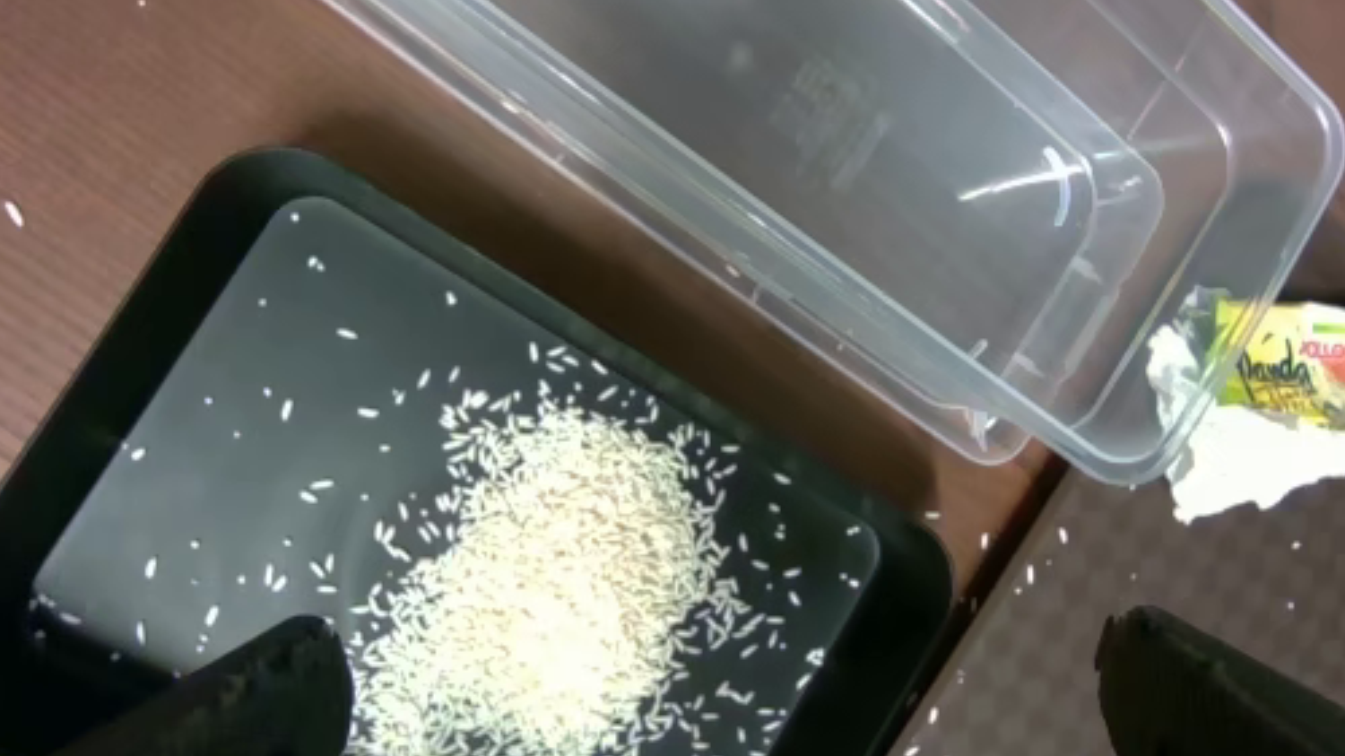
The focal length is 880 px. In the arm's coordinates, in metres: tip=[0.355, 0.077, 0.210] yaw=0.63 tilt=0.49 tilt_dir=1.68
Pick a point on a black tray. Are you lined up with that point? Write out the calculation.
Black tray: at (299, 256)
Spot straight below the gripper: (552, 428)
Error right in the picture: about -0.080 m
Error up in the picture: about 0.057 m
Picture right, in the arm's axes = (cos(yaw), sin(yaw)) = (cos(0.63), sin(0.63)) = (0.808, 0.589)
Picture up, in the arm's axes = (-sin(yaw), cos(yaw)) = (-0.589, 0.808)
Move = error right * picture right + error up * picture up = -0.080 * (0.808, 0.589) + 0.057 * (-0.589, 0.808) = (-0.098, -0.001) m
New position = tip + move = (0.355, 0.077) + (-0.098, -0.001) = (0.257, 0.076) m
Length of the move = sqrt((-0.098)^2 + (-0.001)^2) = 0.098 m
Lined up (within 0.02 m)? 0.098 >= 0.02, so no
